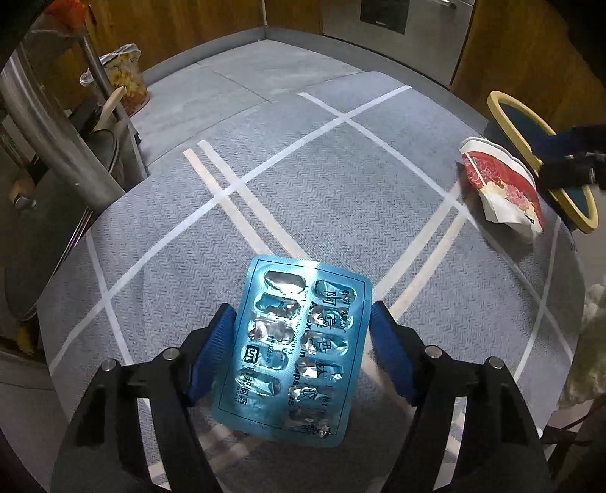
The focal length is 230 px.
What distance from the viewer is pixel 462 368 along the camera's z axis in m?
0.062

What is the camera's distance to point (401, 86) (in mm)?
219

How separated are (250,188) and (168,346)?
0.117 metres

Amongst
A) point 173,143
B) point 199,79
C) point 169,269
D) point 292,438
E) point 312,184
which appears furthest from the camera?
point 199,79

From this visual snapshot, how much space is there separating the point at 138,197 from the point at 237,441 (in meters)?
0.189

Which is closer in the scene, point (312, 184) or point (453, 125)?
point (312, 184)

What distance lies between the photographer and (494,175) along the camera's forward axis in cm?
12.1

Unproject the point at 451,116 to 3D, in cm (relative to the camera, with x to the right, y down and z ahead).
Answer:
(17.6, -15.5, 19.7)

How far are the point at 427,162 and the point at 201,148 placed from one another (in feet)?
0.634

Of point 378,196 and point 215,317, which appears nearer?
point 215,317

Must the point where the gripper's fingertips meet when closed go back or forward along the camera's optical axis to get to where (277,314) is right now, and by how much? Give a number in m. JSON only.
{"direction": "back", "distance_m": 0.019}

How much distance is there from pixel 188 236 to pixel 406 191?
156 millimetres

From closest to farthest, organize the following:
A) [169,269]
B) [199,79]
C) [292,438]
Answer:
[292,438] < [169,269] < [199,79]

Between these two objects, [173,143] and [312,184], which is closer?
[312,184]

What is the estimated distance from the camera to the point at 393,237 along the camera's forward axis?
5.48 inches

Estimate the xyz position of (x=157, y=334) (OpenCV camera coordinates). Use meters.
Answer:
(-0.086, 0.052, 0.115)

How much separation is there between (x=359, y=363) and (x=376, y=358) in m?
0.014

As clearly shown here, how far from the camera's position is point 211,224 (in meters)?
0.145

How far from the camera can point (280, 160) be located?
0.548ft

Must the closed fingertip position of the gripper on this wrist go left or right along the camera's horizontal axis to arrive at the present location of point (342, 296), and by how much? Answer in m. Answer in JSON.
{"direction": "right", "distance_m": 0.021}

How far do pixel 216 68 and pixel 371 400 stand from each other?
1.173 m

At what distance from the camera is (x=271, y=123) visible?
187 mm

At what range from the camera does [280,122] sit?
187mm

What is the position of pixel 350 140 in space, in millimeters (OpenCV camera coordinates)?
(41, -90, 176)

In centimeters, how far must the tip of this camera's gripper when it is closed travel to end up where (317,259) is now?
3.0

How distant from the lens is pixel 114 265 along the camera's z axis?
133mm

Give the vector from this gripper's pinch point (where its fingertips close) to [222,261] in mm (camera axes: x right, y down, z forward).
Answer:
(-46, -27, 4)
